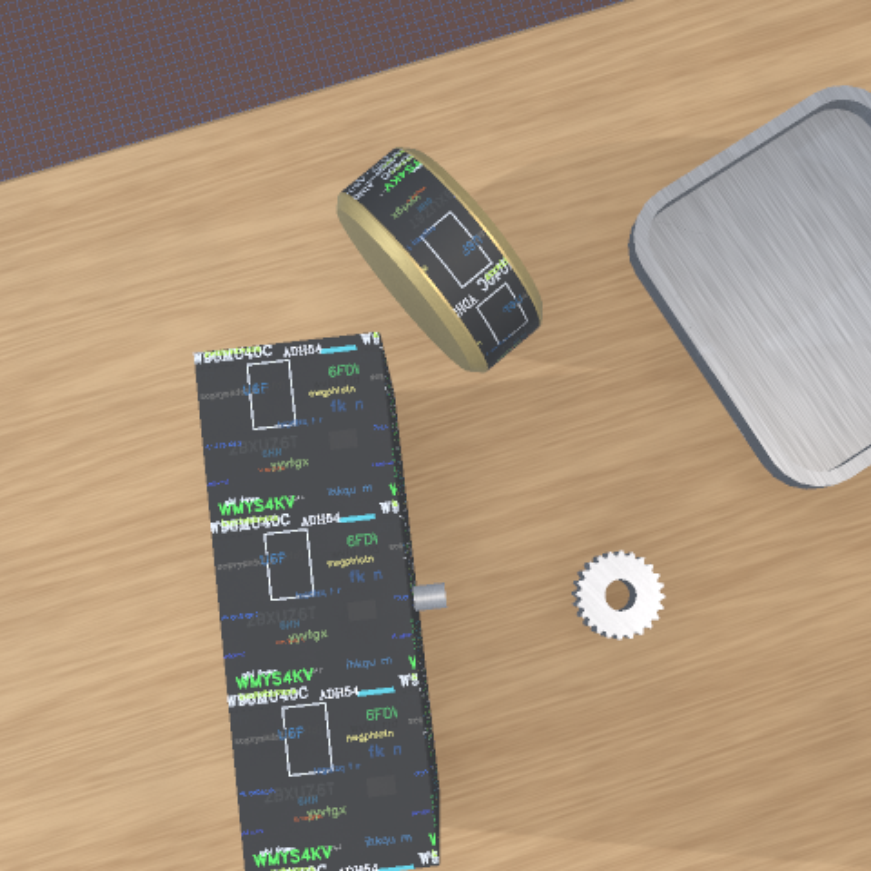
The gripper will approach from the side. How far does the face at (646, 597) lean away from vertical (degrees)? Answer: 89
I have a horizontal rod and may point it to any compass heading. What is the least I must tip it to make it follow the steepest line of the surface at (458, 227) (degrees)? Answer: 3
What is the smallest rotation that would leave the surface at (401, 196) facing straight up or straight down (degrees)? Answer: 27
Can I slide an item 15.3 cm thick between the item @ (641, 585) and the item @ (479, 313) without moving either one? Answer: no
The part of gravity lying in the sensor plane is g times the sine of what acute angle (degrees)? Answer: 6
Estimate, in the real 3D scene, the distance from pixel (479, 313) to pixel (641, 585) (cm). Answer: 12.5
